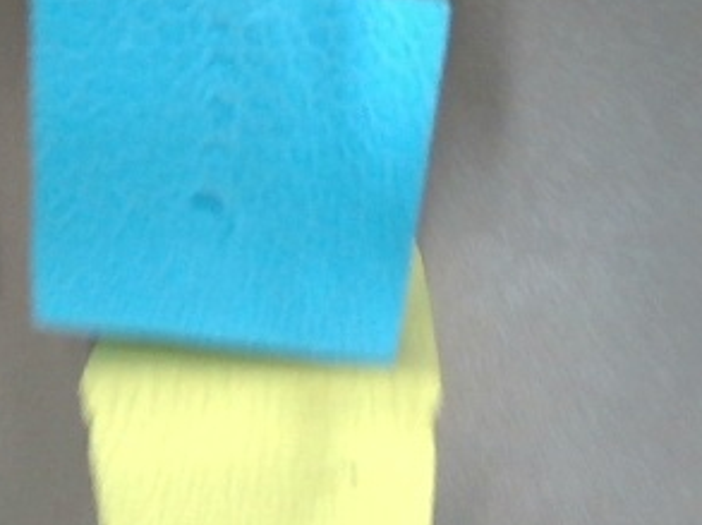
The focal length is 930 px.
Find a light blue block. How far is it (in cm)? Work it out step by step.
Location: (235, 85)
Edges: (33, 116), (428, 160)
Size in the image = √((428 - 33)² + (160 - 116)²) = 397 px
Real size ≈ 5.8 cm
Distance from the camera = focal length × real size / size in the image = 930 × 5.8 / 397 = 13.6 cm
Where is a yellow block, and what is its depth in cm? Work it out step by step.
Location: (262, 483)
Edges: (97, 492), (433, 456)
Size in the image = √((433 - 97)² + (492 - 456)²) = 338 px
Real size ≈ 5.8 cm
Distance from the camera = focal length × real size / size in the image = 930 × 5.8 / 338 = 16.0 cm
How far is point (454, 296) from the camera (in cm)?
21.3
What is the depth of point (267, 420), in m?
0.15
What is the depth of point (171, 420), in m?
0.15
